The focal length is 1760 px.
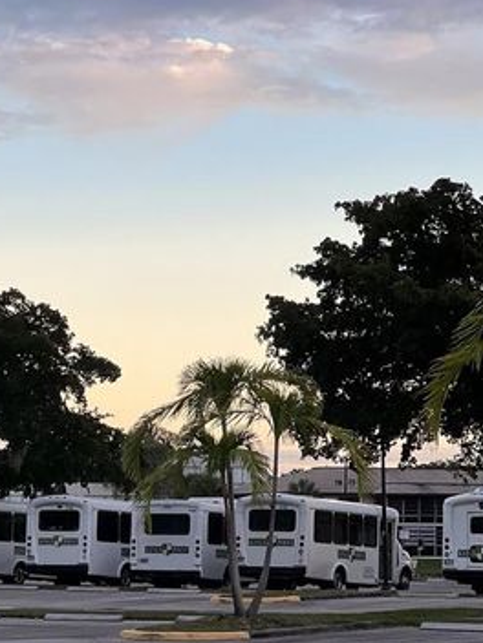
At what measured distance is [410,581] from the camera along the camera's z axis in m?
69.7

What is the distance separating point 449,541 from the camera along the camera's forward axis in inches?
2197

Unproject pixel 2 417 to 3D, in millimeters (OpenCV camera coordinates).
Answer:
(-8364, 3365, 61452)

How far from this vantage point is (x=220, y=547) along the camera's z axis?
2182 inches

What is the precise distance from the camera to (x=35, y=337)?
204 ft

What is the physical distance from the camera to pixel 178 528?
54.1 metres

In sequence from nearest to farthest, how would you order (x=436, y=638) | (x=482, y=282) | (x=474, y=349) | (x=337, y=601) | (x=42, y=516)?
(x=474, y=349) < (x=436, y=638) < (x=482, y=282) < (x=337, y=601) < (x=42, y=516)

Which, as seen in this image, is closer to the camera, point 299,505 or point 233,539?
point 233,539

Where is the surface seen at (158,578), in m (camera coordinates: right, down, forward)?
(-2.61, 8.05, 55.00)

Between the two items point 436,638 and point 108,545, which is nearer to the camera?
point 436,638

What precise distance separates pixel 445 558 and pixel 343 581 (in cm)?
364

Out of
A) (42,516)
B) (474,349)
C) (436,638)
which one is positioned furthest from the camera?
(42,516)

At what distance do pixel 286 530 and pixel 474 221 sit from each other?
52.1ft

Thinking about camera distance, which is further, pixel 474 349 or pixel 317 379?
pixel 317 379

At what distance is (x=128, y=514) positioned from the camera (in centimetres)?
5940

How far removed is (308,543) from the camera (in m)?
52.1

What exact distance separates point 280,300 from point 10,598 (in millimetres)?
12967

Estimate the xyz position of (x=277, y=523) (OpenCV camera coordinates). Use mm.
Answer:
(1054, 5972, 52006)

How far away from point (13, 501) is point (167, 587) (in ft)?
30.2

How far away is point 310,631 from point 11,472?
114 feet

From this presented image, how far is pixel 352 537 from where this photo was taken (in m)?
55.8

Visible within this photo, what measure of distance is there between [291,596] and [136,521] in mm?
10537

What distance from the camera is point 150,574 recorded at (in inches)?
2162
